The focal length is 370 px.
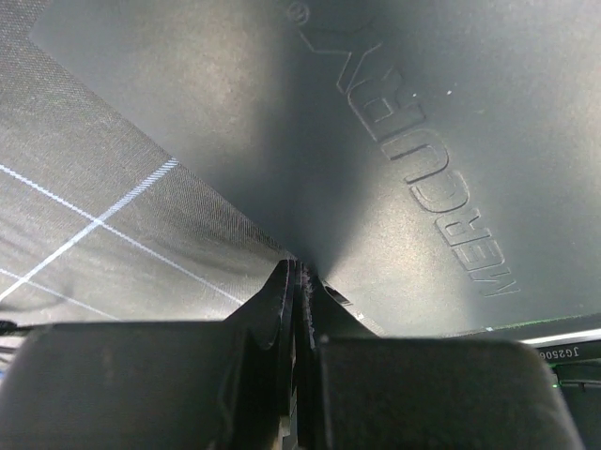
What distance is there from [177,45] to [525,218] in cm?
10.8

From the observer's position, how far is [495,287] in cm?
14.0

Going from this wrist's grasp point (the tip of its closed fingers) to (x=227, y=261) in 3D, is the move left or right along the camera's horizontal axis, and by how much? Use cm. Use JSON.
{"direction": "left", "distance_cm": 3.2}

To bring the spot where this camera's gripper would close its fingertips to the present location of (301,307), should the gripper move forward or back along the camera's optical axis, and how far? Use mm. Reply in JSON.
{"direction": "back", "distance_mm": 54}

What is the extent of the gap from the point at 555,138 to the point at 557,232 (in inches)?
1.51

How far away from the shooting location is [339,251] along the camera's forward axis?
0.449 feet

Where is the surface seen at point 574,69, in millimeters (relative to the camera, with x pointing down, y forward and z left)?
(-32, 76, -57)

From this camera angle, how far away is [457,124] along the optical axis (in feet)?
0.294

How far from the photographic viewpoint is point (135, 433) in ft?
0.094

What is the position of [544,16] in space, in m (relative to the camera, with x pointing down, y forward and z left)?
(-0.040, 0.070, -0.046)

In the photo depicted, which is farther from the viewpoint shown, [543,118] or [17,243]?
[17,243]

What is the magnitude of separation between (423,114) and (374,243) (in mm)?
53

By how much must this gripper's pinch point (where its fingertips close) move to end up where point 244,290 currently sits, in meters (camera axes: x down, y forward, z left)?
(0.017, 0.047, 0.028)

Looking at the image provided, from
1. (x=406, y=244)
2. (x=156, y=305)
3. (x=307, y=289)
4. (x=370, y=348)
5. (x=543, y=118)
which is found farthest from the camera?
(x=156, y=305)

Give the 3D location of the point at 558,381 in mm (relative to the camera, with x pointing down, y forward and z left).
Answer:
(83, 192, -135)

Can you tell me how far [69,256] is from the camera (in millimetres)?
191

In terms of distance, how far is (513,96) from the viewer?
0.082 meters

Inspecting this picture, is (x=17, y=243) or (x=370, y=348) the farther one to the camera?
(x=17, y=243)

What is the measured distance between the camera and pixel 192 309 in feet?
0.739

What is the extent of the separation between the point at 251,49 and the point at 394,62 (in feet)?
0.106

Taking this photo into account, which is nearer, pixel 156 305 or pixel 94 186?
pixel 94 186

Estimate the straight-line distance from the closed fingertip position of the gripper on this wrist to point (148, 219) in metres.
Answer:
0.066

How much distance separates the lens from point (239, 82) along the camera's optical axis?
0.297 feet

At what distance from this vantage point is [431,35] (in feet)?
0.246

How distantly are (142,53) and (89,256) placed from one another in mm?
134

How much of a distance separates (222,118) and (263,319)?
5.5 centimetres

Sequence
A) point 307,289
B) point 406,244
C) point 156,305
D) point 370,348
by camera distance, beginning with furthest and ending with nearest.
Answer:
point 156,305
point 406,244
point 307,289
point 370,348
